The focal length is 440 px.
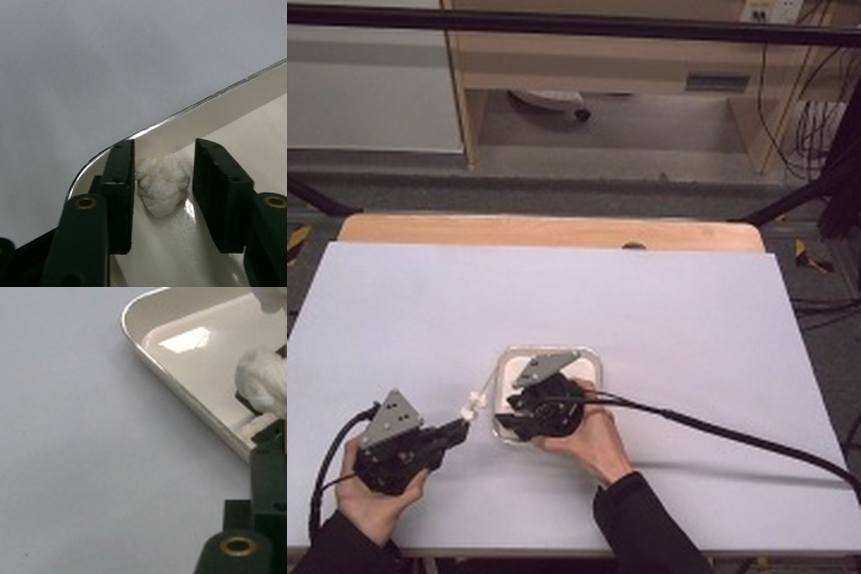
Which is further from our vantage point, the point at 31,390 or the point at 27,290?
the point at 27,290

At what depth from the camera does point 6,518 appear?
173mm

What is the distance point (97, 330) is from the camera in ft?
0.82

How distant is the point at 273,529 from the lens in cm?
7.1

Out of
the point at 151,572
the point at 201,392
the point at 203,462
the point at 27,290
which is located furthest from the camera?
the point at 27,290

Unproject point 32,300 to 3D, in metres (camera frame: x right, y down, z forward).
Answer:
(-0.060, -0.074, 0.272)

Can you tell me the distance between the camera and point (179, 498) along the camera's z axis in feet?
0.57

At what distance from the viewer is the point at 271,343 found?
23.4cm

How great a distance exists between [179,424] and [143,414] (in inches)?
0.69

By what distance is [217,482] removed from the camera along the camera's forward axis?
0.578ft

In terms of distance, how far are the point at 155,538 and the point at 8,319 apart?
15.7 cm

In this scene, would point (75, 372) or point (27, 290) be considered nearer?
point (75, 372)

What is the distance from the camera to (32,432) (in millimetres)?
201

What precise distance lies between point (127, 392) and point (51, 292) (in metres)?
0.10

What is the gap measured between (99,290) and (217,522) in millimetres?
174

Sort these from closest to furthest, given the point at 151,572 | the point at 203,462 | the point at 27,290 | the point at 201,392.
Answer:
the point at 151,572 → the point at 203,462 → the point at 201,392 → the point at 27,290

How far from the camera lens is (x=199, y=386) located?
0.700 ft

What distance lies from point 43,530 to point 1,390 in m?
0.08

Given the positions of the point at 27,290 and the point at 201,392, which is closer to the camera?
the point at 201,392

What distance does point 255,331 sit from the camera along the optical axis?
0.793 ft

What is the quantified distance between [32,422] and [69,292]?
0.11 metres

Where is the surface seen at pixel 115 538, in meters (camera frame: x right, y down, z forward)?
(-0.009, 0.040, 0.163)

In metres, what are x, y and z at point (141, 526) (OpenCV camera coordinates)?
(0.000, 0.036, 0.166)
